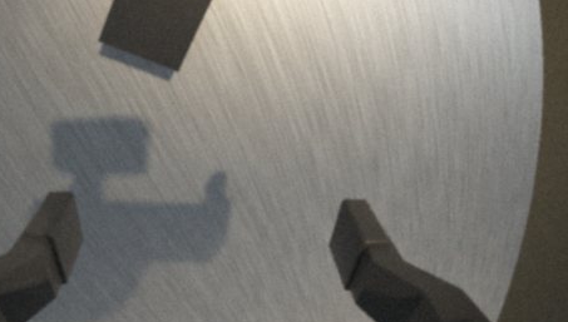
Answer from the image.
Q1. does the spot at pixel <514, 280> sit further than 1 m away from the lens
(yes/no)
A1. yes

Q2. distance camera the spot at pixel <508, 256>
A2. 0.382 m

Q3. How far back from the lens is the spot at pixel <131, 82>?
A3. 0.208 m

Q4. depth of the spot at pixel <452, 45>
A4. 0.241 m

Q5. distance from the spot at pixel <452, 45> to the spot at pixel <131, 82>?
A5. 0.224 m

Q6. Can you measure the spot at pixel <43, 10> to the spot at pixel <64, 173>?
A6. 0.118 m

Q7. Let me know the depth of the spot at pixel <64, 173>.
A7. 0.226 m

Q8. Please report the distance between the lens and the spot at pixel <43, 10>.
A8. 0.172 m

